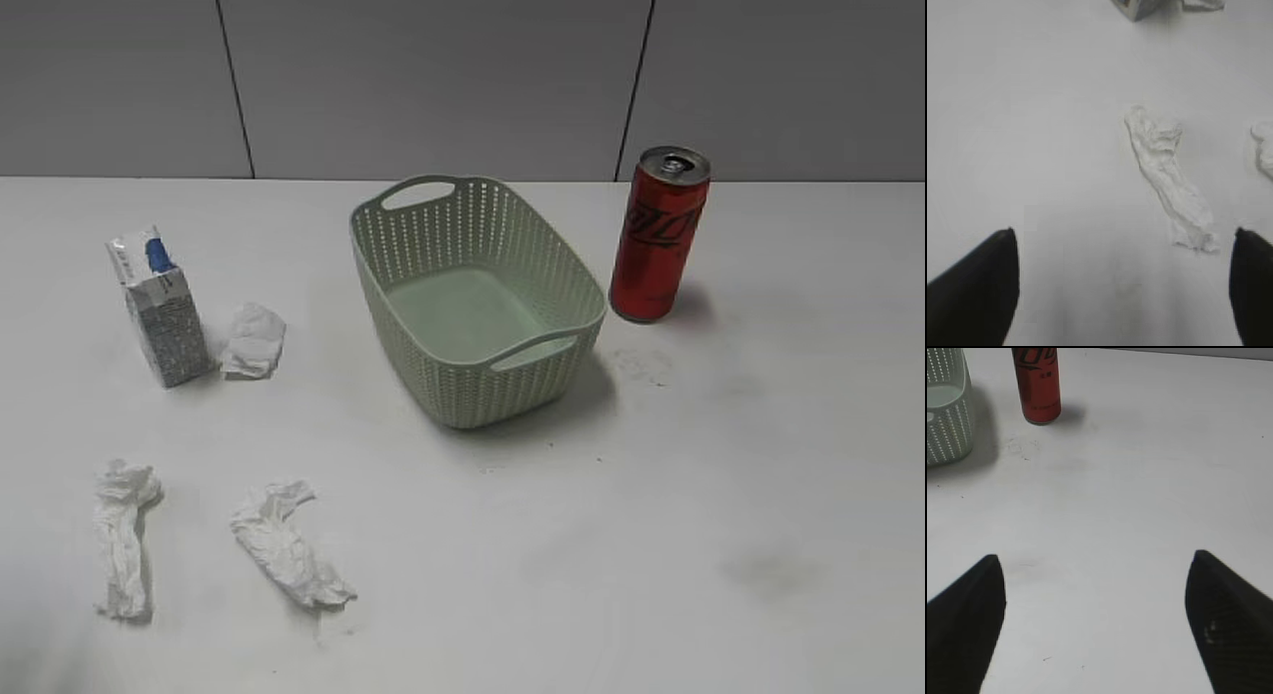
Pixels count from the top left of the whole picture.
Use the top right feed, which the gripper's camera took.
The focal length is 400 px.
Tell me if the point at column 1002, row 72 is nearer to the camera than 6 inches. True or false? -> false
Distance of the point at column 1104, row 223 from the lens? -> Roughly 11.5 inches from the viewpoint.
So how far away from us is the point at column 1023, row 220 in this picture? -> Somewhere near 11.3 inches.
Say how far the point at column 1091, row 106 is from the point at column 1002, row 72. -> I get 2.9 inches.
Between the point at column 937, row 184 and the point at column 1033, row 66, how far is it? -> I get 4.4 inches.
What distance separates the point at column 937, row 184 from the camera? -> The depth is 11.4 inches.
Can you measure the point at column 1104, row 223 to the point at column 1023, row 220? -> That's roughly 2.3 inches.
